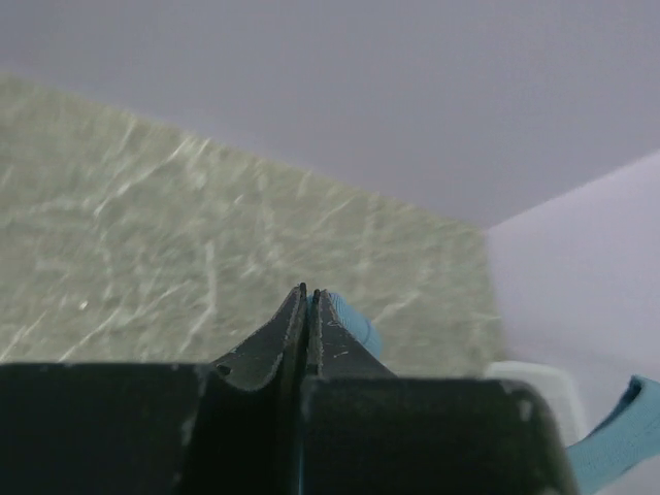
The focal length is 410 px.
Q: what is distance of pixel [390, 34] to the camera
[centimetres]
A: 46.5
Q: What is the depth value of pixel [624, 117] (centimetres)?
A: 61.5
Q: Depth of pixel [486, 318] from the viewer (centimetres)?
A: 85.9
